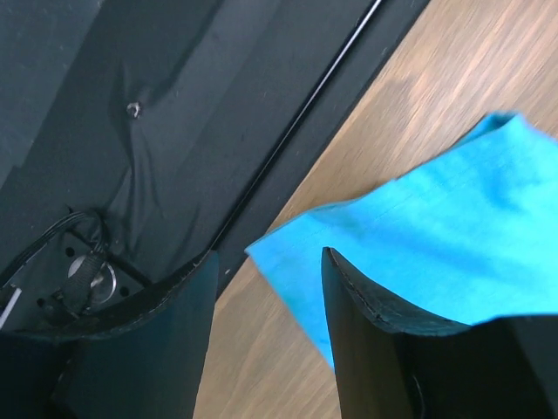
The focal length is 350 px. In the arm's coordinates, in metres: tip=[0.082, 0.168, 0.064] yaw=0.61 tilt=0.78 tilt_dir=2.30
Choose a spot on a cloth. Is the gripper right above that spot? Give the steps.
Cloth: at (458, 236)
Spot straight below the gripper: (279, 239)
Gap right in the picture ≈ 0.094 m
Gap up in the picture ≈ 0.002 m
Picture right, in the arm's axes = (cos(yaw), sin(yaw)) = (cos(0.61), sin(0.61)) = (0.820, 0.573)
Picture up, in the arm's axes = (-sin(yaw), cos(yaw)) = (-0.573, 0.820)
Move = gap right * picture right + gap up * picture up = 0.094 * (0.820, 0.573) + 0.002 * (-0.573, 0.820) = (0.076, 0.056) m
Target = tip + move = (0.082, 0.168) + (0.076, 0.056) = (0.158, 0.224) m
Distance to move = sqrt(0.076^2 + 0.056^2) = 0.094 m
Lined up (within 0.02 m)? 0.094 >= 0.02, so no
